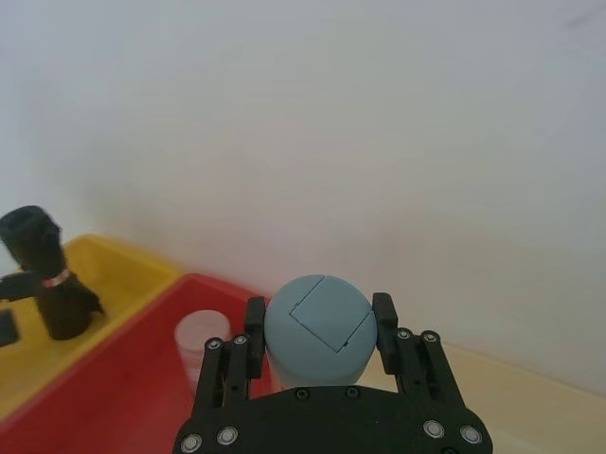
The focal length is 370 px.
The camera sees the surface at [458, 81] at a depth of 25 cm.
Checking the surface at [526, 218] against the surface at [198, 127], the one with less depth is the surface at [526, 218].
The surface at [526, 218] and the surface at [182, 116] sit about 32 cm from each other.
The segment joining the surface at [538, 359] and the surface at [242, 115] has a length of 34 cm.
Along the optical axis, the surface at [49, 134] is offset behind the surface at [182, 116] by 10 cm.
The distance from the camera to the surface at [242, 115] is 34 cm.
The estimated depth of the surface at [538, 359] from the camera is 33 cm.
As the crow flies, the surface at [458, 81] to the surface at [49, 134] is 48 cm.
